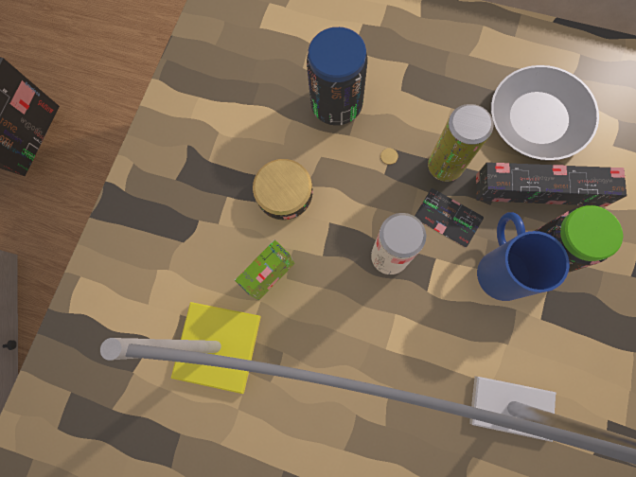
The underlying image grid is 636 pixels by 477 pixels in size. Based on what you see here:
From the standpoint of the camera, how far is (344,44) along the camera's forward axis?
0.57 m

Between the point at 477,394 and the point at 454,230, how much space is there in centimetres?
22.3

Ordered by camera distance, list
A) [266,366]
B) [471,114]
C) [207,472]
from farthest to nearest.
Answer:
[207,472] → [471,114] → [266,366]

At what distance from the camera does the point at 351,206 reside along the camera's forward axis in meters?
0.66

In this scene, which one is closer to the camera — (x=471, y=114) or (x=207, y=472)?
(x=471, y=114)

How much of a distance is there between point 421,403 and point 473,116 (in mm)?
337

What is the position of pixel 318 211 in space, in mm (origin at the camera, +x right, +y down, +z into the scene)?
(1, -40, 657)

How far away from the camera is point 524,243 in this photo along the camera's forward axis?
57.4 cm

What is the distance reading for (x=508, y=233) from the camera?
638mm

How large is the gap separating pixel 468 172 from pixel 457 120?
0.471 feet

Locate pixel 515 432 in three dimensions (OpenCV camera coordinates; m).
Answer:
(0.249, 0.244, 0.564)

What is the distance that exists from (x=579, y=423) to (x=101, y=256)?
62.9 centimetres

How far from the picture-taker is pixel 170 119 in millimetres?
702

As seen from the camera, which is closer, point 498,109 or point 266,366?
point 266,366

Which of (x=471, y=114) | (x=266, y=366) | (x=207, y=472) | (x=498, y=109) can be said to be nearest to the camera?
(x=266, y=366)

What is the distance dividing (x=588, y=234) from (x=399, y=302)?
24.3 cm

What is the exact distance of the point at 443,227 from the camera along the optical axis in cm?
64.3

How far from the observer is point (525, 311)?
2.007 feet

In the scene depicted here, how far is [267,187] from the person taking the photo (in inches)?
24.86

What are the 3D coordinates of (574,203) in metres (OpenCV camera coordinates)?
(0.363, -0.050, 0.635)

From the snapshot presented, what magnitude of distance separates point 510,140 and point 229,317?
1.564ft

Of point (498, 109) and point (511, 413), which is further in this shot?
point (498, 109)

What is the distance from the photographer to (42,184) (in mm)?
1377
